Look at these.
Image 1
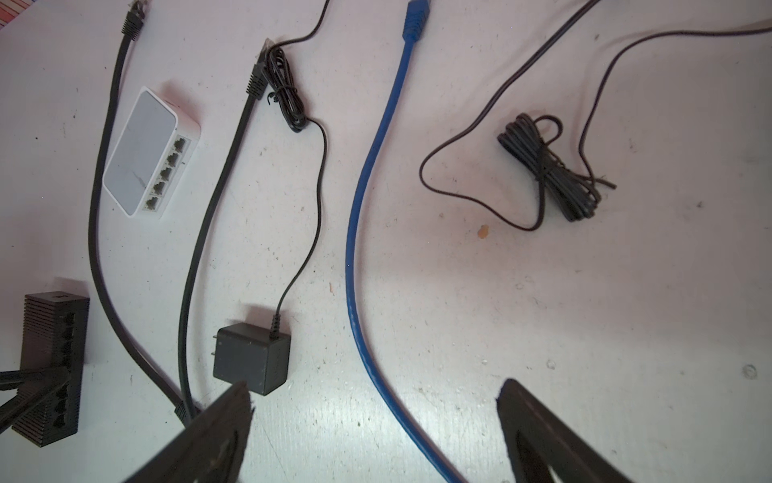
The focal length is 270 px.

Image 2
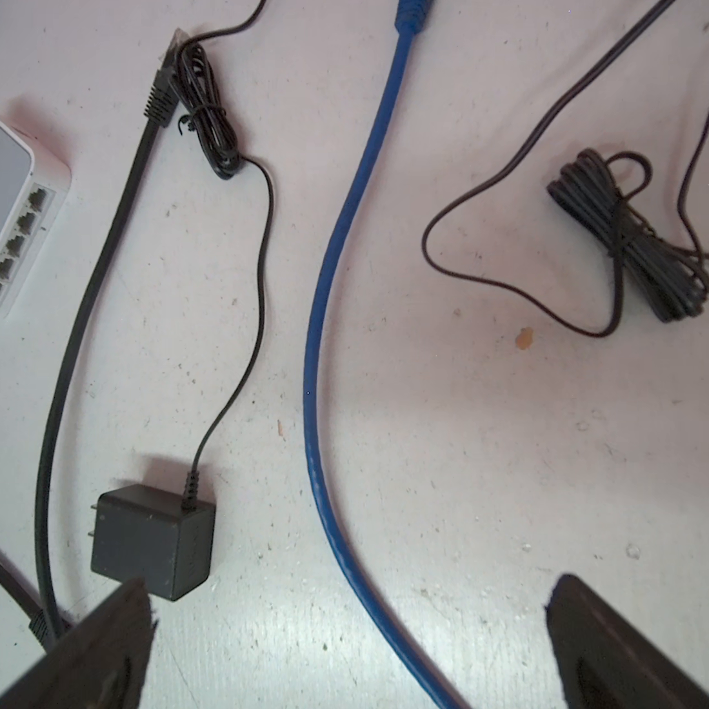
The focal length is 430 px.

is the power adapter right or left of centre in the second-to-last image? left
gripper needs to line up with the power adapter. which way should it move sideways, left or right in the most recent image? left
